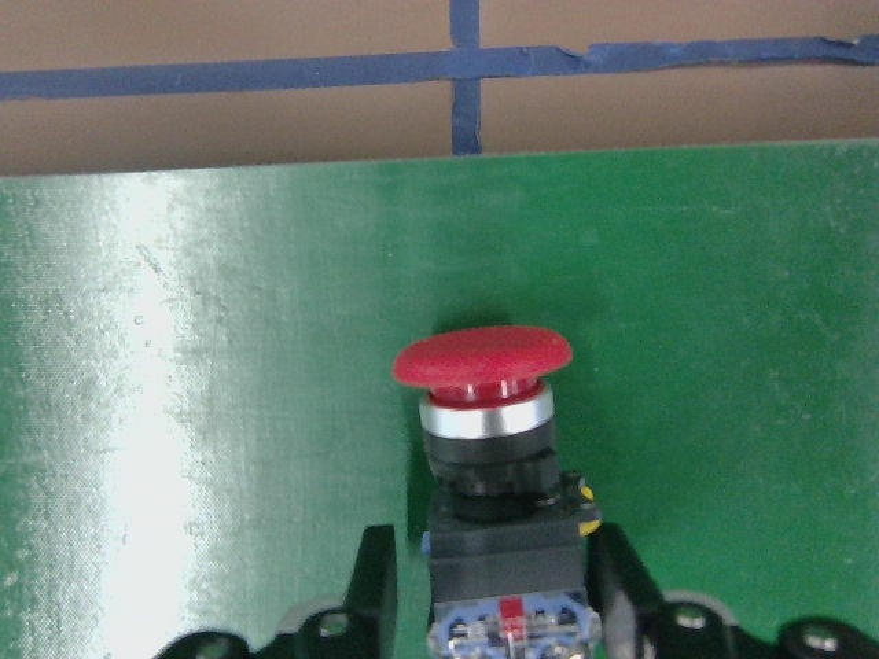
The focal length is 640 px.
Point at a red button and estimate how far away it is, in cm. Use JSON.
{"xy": [482, 361], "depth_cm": 13.9}
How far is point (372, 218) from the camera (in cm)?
15.7
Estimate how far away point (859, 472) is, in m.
0.160
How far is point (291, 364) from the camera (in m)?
0.162
